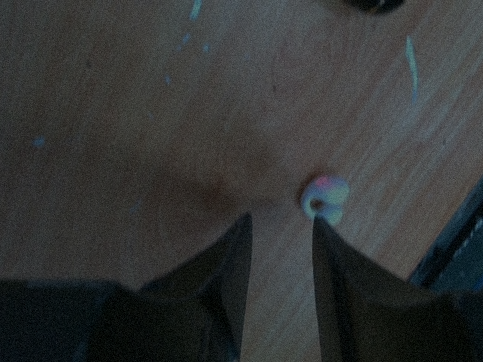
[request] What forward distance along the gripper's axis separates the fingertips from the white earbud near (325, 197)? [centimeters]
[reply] Still 1.7 cm.
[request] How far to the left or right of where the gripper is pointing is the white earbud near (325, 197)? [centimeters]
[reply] Something like 2.2 cm right.
